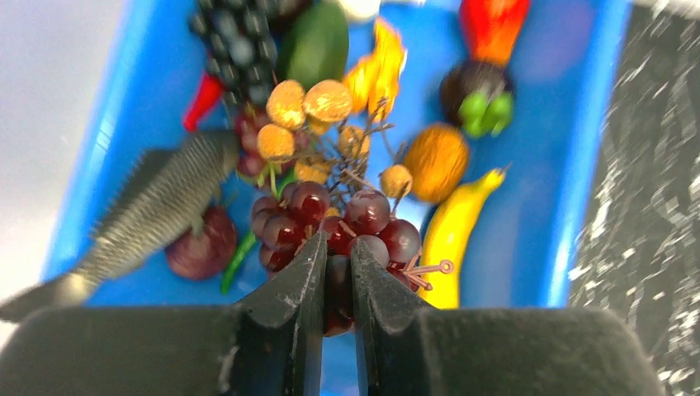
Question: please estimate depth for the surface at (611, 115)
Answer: 34.6cm.

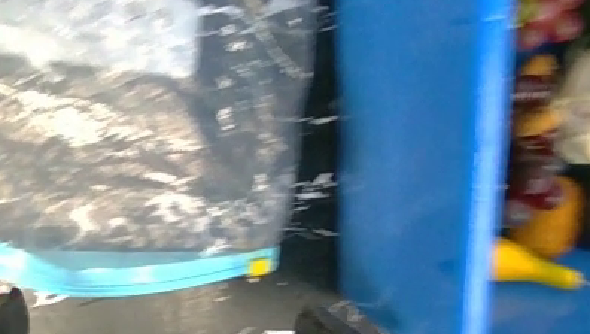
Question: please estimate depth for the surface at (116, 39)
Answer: 31.3cm.

